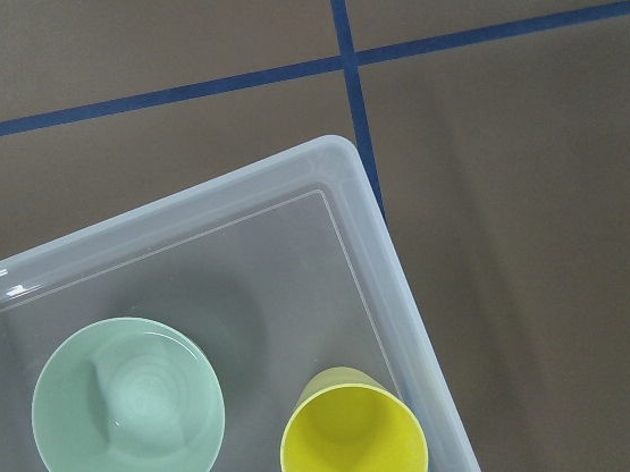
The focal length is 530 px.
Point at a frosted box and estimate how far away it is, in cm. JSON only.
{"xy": [250, 250], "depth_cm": 36.6}
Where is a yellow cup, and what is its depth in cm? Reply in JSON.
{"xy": [353, 446], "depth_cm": 34.1}
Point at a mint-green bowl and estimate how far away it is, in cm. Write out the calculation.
Location: (129, 405)
Edges: (32, 408), (224, 408)
Size in the image = 224 - 32 = 192 px
Real size ≈ 12.1 cm
Depth = focal length * real size / size in the image = 530 * 12.1 / 192 = 33.4 cm
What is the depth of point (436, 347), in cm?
35.9
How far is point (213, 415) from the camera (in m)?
0.35
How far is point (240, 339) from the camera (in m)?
0.36
